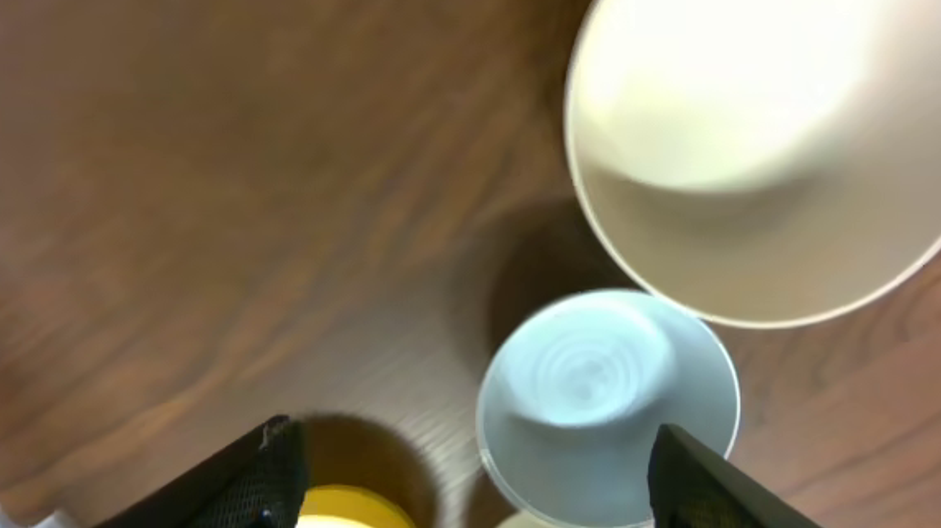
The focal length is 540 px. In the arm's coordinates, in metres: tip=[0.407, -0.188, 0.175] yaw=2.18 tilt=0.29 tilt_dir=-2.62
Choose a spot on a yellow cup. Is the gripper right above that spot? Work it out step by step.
Yellow cup: at (346, 502)
Where the gripper would land: (463, 287)
Offset right in the image ≈ -0.061 m
Offset up in the image ≈ -0.111 m
Image right, in the arm's axes = (cos(yaw), sin(yaw)) = (cos(2.18), sin(2.18)) = (-0.572, 0.820)
Image up, in the arm's axes = (-sin(yaw), cos(yaw)) = (-0.820, -0.572)
Move = offset right * image right + offset up * image up = -0.061 * (-0.572, 0.820) + (-0.111) * (-0.820, -0.572) = (0.126, 0.013) m
New position = tip + move = (0.407, -0.188) + (0.126, 0.013) = (0.533, -0.175) m
Distance to move = sqrt(0.126^2 + 0.013^2) = 0.127 m
Lined up (within 0.02 m)? 0.127 >= 0.02, so no
